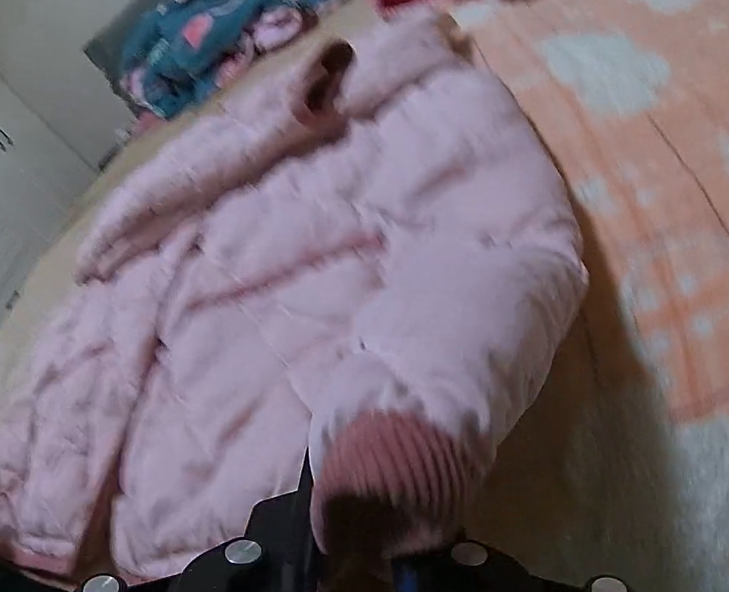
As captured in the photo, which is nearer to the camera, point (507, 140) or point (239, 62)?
point (507, 140)

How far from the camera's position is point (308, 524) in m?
0.079

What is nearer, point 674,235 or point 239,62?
point 674,235

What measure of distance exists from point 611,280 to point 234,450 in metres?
0.187

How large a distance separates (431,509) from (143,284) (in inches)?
15.45

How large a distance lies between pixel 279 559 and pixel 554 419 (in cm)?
12.5

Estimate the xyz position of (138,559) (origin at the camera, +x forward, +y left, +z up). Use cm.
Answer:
(20.2, 12.5, -14.2)

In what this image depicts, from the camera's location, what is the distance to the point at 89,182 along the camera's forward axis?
8.939ft

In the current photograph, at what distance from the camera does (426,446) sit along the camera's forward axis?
0.072 m

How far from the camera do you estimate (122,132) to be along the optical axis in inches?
100.86

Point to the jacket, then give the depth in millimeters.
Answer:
[245, 320], 256 millimeters

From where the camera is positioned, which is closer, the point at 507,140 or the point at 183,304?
the point at 507,140

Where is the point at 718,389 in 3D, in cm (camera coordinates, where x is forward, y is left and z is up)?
(13.0, -13.0, -3.0)

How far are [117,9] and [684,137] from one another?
9.280 feet

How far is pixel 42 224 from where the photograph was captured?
2.316 metres

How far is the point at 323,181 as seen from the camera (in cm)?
31.4

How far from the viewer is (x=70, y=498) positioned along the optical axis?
0.249m

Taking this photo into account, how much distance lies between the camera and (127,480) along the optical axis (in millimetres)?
236
